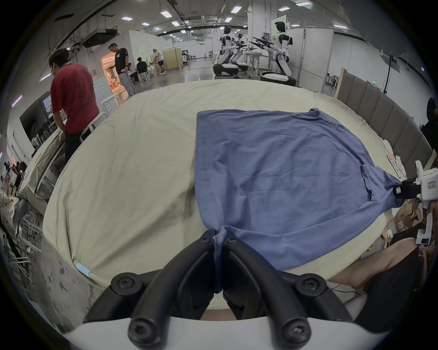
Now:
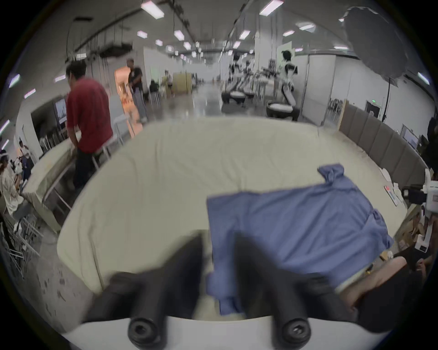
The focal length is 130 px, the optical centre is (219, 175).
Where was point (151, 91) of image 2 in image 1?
[140, 71]
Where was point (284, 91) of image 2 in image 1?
[279, 61]
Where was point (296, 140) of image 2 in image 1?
[291, 97]
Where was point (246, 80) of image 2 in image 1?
[239, 52]
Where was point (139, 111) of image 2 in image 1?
[128, 91]
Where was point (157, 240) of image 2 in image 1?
[123, 194]
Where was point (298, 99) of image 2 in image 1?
[294, 71]
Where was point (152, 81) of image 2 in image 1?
[140, 58]
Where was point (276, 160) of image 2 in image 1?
[268, 110]
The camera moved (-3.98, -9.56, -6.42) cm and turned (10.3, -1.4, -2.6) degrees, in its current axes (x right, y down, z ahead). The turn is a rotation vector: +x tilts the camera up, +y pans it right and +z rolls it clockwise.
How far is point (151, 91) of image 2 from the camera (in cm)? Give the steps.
In image 1: (140, 71)
Lens distortion: too large to triangulate
Depth ≈ 460.3 cm
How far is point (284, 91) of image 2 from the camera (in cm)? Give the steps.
In image 1: (279, 61)
Lens distortion: too large to triangulate
Depth ≈ 210.3 cm
